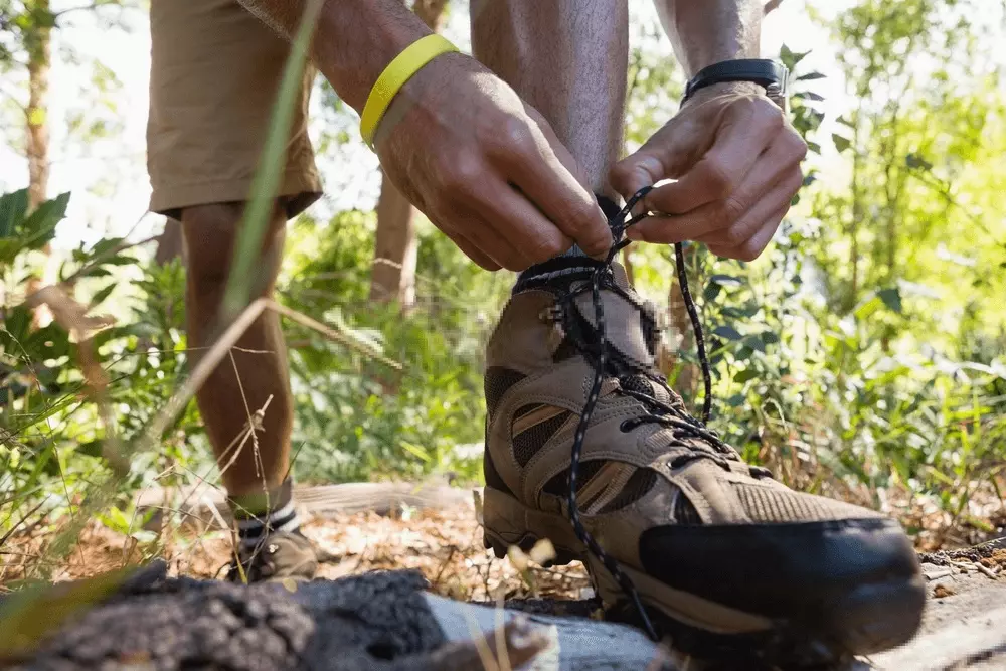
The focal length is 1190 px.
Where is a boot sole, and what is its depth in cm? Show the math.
Pixel: (715, 620)
Opposite edges: (486, 541), (905, 641)
Size in pixels = sqrt((905 - 486)^2 + (641 - 541)^2) = 431 px
Physical size: about 21.3 cm
Distance from the camera = focal length * physical size / size in pixels = 1190 * 21.3 / 431 = 58.8 cm
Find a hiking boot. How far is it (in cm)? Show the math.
Pixel: (673, 493)
Opposite edges: (489, 354), (890, 647)
Size in pixels = sqrt((890 - 489)^2 + (647 - 354)^2) = 497 px
Physical size: about 27.0 cm
Distance from the camera = focal length * physical size / size in pixels = 1190 * 27.0 / 497 = 64.6 cm
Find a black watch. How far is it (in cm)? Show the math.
Pixel: (745, 73)
Opposite edges: (693, 76), (788, 80)
Size in pixels = sqrt((788 - 693)^2 + (80 - 76)^2) = 95 px
Physical size: about 6.7 cm
Distance from the camera = focal length * physical size / size in pixels = 1190 * 6.7 / 95 = 83.9 cm
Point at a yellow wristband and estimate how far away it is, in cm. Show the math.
Pixel: (398, 79)
Opposite edges: (360, 132), (436, 35)
Size in pixels = sqrt((436 - 360)^2 + (132 - 35)^2) = 123 px
Physical size: about 6.8 cm
Distance from the camera = focal length * physical size / size in pixels = 1190 * 6.8 / 123 = 65.8 cm
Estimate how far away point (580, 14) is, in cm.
79.7
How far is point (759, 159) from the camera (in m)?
0.750
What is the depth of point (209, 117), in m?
1.054
